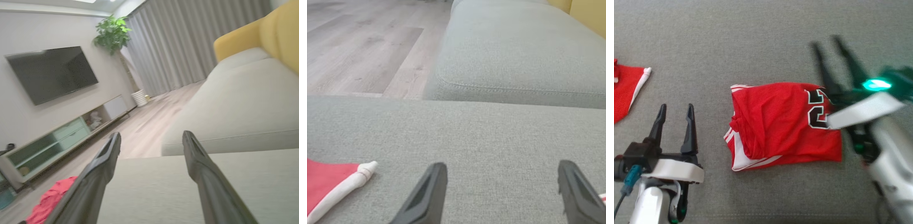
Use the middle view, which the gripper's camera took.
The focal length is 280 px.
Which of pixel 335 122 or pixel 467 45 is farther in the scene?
pixel 467 45

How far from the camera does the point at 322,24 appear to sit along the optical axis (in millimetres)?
2339

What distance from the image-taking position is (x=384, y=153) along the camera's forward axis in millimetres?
292

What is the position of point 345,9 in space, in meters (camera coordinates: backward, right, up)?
(-2.899, -1.014, 0.942)

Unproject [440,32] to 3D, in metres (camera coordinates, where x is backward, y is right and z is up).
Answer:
(-2.338, -0.115, 0.618)

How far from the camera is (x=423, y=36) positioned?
2.205 m

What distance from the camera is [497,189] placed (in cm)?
24.0

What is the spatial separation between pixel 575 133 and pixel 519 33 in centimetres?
54.5

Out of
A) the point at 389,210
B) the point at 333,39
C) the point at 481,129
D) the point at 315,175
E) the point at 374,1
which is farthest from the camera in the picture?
the point at 374,1

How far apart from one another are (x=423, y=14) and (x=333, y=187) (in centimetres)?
282.7

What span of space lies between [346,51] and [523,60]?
1.436m

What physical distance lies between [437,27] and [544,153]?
2.312 m

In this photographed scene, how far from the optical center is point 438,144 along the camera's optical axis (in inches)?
12.04

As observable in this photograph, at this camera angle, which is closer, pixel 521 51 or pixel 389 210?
pixel 389 210

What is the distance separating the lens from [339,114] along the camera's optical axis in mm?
380

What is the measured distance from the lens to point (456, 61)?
647mm

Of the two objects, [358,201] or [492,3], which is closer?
[358,201]

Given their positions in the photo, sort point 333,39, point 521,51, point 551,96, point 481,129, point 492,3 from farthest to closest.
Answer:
point 333,39 → point 492,3 → point 521,51 → point 551,96 → point 481,129

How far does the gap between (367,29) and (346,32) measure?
15.4cm

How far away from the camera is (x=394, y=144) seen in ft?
1.010

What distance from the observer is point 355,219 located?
21.7 cm

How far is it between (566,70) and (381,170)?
480 millimetres

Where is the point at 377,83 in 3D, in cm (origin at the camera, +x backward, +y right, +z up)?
(-141.2, -36.2, 12.7)
